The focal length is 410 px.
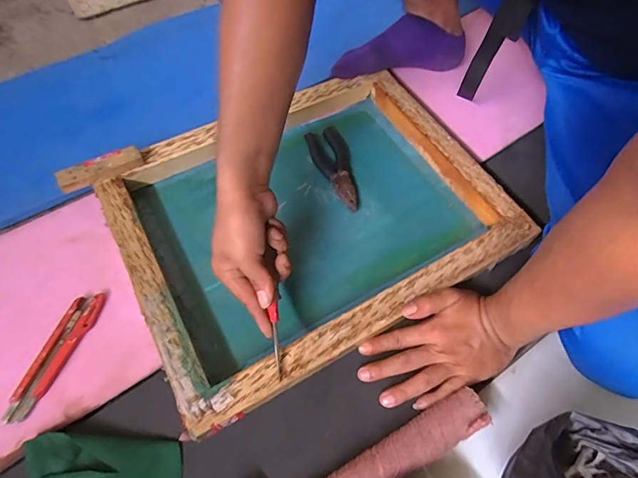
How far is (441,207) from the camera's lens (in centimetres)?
58.7

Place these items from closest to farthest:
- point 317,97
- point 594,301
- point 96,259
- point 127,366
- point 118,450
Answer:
point 594,301 < point 118,450 < point 127,366 < point 96,259 < point 317,97

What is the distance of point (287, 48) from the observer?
0.43m

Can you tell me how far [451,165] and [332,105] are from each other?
0.20m

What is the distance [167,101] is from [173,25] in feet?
0.47

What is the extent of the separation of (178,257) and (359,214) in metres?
0.25

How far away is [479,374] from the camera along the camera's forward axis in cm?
45.3

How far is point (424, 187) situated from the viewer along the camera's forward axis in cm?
60.6

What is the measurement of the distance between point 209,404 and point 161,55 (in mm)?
584

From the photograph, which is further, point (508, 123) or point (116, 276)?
point (508, 123)

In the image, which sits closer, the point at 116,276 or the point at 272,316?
the point at 272,316

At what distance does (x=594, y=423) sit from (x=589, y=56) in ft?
1.22

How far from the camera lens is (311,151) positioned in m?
0.62

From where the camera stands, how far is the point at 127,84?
0.68 meters

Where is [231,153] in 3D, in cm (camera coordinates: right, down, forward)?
(-8.9, -8.8, 42.1)

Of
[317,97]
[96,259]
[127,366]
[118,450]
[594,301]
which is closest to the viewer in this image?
[594,301]

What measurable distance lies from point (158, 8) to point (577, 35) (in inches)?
28.92

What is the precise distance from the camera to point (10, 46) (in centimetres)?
74.6

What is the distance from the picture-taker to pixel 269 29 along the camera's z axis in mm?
415

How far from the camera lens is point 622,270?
0.27 m

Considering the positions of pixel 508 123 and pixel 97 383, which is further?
pixel 508 123

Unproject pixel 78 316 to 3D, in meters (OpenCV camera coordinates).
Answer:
(-0.277, 0.089, 0.477)

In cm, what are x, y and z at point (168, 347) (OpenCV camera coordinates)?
(-15.9, 11.5, 43.9)
